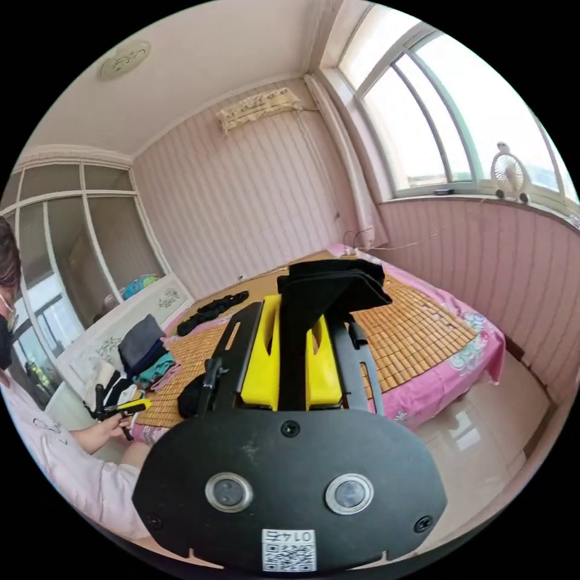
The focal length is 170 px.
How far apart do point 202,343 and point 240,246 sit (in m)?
1.26

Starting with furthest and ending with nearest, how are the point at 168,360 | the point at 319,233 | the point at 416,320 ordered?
the point at 319,233 → the point at 168,360 → the point at 416,320

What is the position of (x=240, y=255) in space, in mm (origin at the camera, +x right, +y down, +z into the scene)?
(-555, -473, 1936)

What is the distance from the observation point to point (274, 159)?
150.3 cm

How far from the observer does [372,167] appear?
4.036 ft

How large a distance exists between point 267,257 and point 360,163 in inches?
58.29

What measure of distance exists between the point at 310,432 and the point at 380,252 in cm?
207.1

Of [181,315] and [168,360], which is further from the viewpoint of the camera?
[181,315]

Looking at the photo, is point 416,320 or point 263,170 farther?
point 263,170

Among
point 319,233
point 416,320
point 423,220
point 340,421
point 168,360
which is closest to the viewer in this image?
point 340,421

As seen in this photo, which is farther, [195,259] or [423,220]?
[195,259]

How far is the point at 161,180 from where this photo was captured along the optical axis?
1.46 meters

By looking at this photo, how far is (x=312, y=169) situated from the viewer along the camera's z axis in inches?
61.32

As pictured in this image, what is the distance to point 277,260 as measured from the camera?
1.98 m

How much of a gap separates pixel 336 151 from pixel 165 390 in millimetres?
2541

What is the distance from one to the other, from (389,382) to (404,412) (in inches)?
3.88

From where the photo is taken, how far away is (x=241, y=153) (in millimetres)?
1446

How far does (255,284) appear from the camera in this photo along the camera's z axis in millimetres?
1687

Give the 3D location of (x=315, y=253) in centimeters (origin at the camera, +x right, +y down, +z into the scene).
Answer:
(30.3, -46.8, 183.0)

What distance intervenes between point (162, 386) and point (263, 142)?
7.633 feet

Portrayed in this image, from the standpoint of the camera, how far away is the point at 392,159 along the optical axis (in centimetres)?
110.3

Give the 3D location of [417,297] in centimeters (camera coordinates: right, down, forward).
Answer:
(57.1, 0.7, 61.9)

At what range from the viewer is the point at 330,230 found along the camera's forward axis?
1846 millimetres
